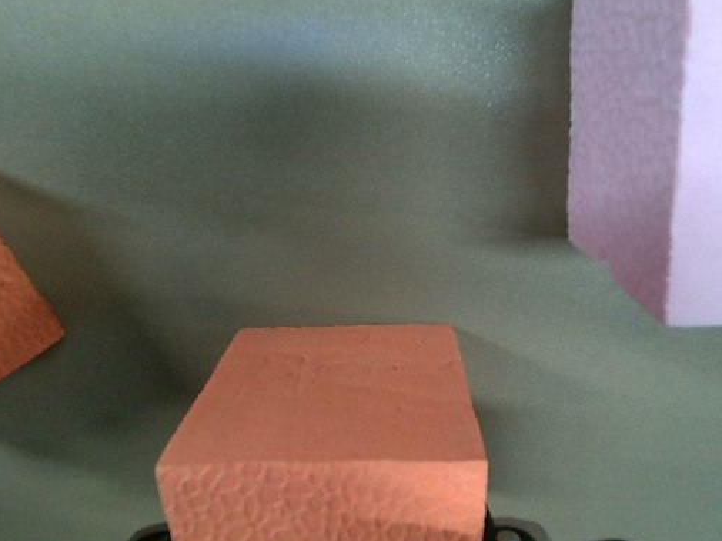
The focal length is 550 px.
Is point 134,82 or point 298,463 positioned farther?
point 134,82

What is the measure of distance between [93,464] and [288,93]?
0.130m

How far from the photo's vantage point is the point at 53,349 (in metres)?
0.164

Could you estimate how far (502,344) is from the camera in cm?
15.1

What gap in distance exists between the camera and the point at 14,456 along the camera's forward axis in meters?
0.176

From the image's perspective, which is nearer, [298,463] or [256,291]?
[298,463]

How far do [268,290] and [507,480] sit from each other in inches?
3.60

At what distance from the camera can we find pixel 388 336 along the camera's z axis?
145 mm

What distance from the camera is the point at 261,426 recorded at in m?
0.107

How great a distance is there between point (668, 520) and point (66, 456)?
18.9 cm

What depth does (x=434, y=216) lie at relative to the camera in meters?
0.142

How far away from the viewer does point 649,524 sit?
0.164m

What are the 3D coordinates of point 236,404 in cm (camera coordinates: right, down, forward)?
(-2.6, 2.8, 11.5)

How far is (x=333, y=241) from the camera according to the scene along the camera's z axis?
14.7cm

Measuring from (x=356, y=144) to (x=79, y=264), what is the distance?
8.4 centimetres

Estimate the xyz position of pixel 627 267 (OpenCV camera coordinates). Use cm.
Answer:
(4.9, -0.1, 10.0)

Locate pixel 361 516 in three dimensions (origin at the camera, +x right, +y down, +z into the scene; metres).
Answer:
(0.000, 0.044, 0.098)

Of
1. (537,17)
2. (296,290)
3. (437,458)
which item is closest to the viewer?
(437,458)

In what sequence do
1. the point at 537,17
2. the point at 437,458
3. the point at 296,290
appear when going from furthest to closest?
the point at 296,290
the point at 537,17
the point at 437,458

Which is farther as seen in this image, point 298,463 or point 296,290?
point 296,290

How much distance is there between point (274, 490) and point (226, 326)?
0.068m

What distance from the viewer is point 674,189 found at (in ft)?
0.261

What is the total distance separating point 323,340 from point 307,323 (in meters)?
0.012
